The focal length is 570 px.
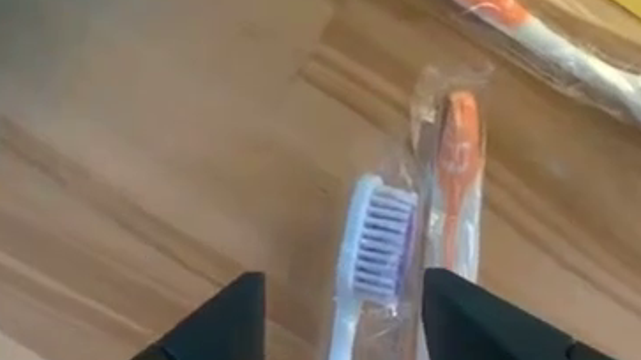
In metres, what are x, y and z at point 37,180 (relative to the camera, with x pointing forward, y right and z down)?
(0.151, -0.076, 0.000)

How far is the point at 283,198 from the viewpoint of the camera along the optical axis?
0.153 m

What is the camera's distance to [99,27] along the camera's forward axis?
0.148 m

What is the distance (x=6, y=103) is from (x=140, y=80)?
0.037 metres

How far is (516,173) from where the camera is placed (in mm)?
153

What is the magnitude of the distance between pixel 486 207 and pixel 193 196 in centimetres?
7.8

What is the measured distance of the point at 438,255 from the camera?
150 millimetres

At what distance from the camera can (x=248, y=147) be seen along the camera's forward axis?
15.2 cm

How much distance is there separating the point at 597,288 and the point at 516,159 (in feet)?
0.131

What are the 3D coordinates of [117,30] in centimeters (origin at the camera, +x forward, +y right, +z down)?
(14.8, -5.3, -3.9)

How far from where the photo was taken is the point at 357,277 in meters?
0.150

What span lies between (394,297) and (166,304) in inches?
2.42

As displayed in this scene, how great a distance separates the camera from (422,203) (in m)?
0.151

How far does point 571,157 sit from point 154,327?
120 mm

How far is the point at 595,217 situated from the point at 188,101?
112 millimetres

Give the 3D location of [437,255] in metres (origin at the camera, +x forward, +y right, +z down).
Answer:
(0.150, 0.030, 0.020)

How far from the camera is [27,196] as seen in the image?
0.151 meters

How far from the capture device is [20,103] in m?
0.149
